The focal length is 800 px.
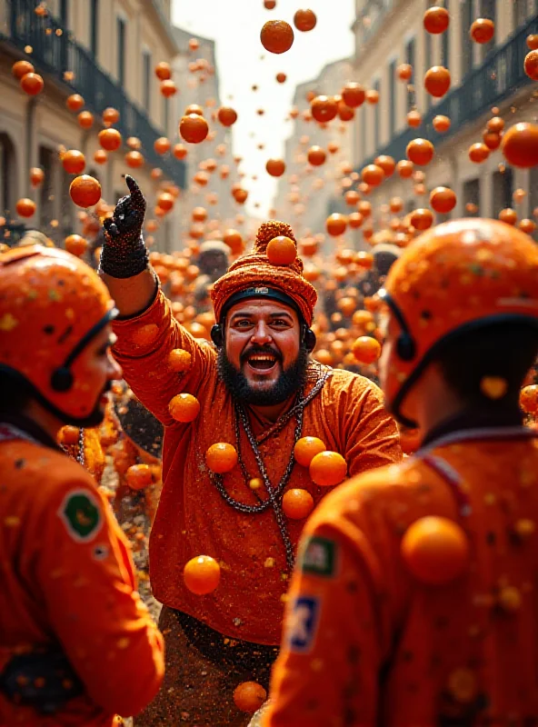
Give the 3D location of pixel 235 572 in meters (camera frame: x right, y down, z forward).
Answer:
(-0.14, 0.85, 3.25)

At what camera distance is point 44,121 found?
13.9 metres

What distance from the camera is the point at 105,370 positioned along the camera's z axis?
1.89 meters

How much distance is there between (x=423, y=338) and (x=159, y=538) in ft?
6.96

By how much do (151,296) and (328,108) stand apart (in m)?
2.33

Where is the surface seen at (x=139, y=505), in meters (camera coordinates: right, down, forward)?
(-0.99, 1.08, 6.07)

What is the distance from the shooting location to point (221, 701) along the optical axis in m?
3.38

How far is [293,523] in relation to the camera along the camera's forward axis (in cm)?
330

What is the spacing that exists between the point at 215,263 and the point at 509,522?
7864 millimetres

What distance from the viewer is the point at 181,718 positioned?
3.42 m

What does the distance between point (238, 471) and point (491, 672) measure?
1996mm

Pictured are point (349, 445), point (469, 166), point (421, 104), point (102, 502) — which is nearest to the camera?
point (102, 502)

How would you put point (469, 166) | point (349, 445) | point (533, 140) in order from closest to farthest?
point (533, 140), point (349, 445), point (469, 166)

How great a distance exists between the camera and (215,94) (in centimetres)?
4900

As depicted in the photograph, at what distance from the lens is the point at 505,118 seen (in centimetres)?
711

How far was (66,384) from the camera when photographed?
1776 mm

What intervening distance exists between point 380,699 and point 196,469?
1.98 meters

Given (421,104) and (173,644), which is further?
(421,104)

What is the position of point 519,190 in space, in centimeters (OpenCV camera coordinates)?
(244, -169, 775)

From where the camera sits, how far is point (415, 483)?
1.53 m

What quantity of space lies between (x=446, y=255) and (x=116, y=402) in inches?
185

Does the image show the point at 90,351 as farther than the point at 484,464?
Yes

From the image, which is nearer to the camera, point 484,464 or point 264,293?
point 484,464
